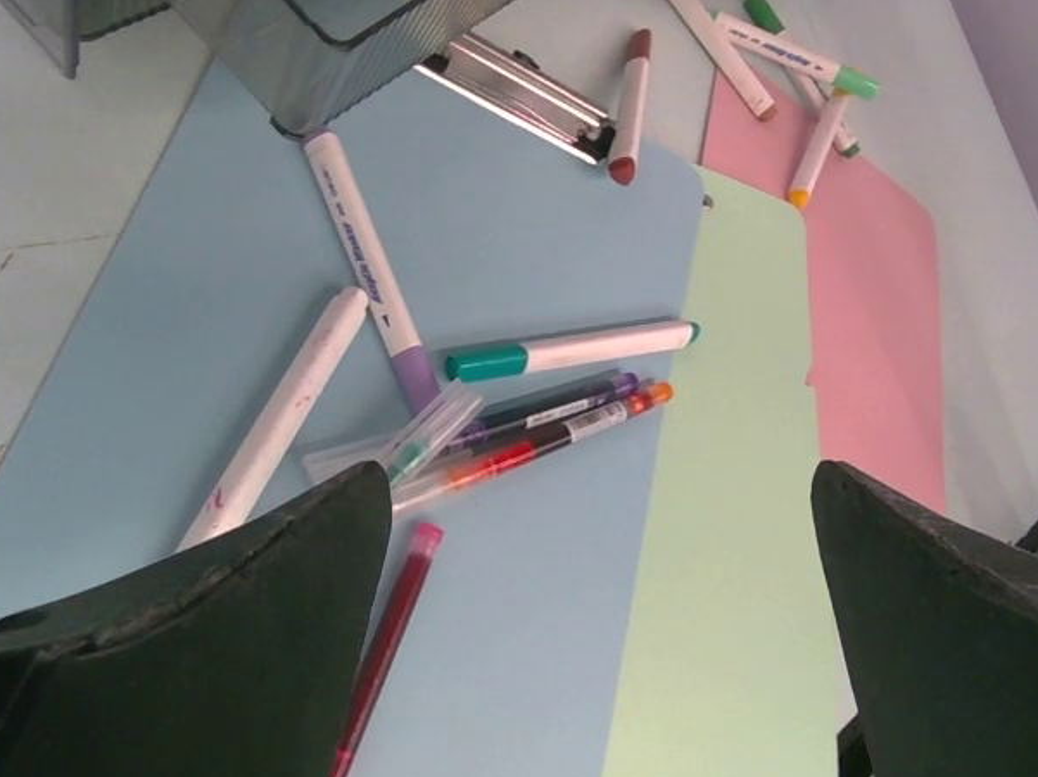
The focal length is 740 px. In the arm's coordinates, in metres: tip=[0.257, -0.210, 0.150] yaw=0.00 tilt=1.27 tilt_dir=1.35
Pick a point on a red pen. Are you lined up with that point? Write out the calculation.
Red pen: pixel (429, 536)
Going straight down, the gripper lands at: (374, 543)
Gap right in the image ≈ 0.017 m
Gap up in the image ≈ 0.003 m
Image right, in the arm's axes = (cos(yaw), sin(yaw)) = (cos(0.00), sin(0.00)) = (1.000, 0.000)
Image up, in the arm's axes = (-sin(yaw), cos(yaw)) = (0.000, 1.000)
Move = gap right × image right + gap up × image up = 0.017 × (1.000, 0.000) + 0.003 × (0.000, 1.000) = (0.017, 0.003) m
Goal = tip + move = (0.257, -0.210) + (0.017, 0.003) = (0.274, -0.207) m
Distance to move = √(0.017² + 0.003²) = 0.017 m
Lined up (within 0.02 m)? 0.017 < 0.02, so yes
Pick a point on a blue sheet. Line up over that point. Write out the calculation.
Blue sheet: pixel (536, 251)
Going straight down, the gripper lands at: (374, 543)
Gap right in the image ≈ 0.057 m
Gap up in the image ≈ 0.128 m
Image right, in the arm's axes = (cos(yaw), sin(yaw)) = (cos(0.00), sin(0.00)) = (1.000, 0.000)
Image up, in the arm's axes = (-sin(yaw), cos(yaw)) = (0.000, 1.000)
Move = gap right × image right + gap up × image up = 0.057 × (1.000, 0.000) + 0.128 × (0.000, 1.000) = (0.057, 0.128) m
Goal = tip + move = (0.257, -0.210) + (0.057, 0.128) = (0.314, -0.082) m
Distance to move = √(0.057² + 0.128²) = 0.140 m
Lined up before moving (within 0.02 m)? 0.140 ≥ 0.02, so no
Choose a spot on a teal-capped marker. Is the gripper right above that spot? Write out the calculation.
Teal-capped marker: pixel (617, 342)
Going straight down, the gripper lands at: (374, 543)
Gap right in the image ≈ 0.093 m
Gap up in the image ≈ 0.090 m
Image right, in the arm's axes = (cos(yaw), sin(yaw)) = (cos(0.00), sin(0.00)) = (1.000, 0.000)
Image up, in the arm's axes = (-sin(yaw), cos(yaw)) = (0.000, 1.000)
Move = gap right × image right + gap up × image up = 0.093 × (1.000, 0.000) + 0.090 × (0.000, 1.000) = (0.093, 0.090) m
Goal = tip + move = (0.257, -0.210) + (0.093, 0.090) = (0.350, -0.120) m
Distance to move = √(0.093² + 0.090²) = 0.129 m
Lined up (within 0.02 m)? 0.129 ≥ 0.02, so no
